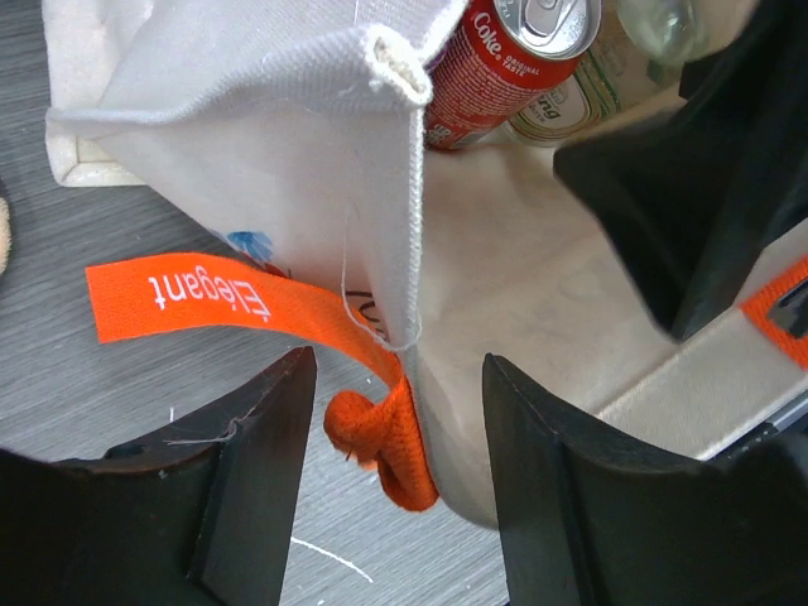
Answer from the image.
Operator: tcp to the red beverage can along the approach axis, how far
1) 12.6 cm
2) 7.0 cm
Robot: 1
Operator: In this wrist-cam shot, is the red beverage can right of the fingers?
1) Yes
2) No
Robot: 1
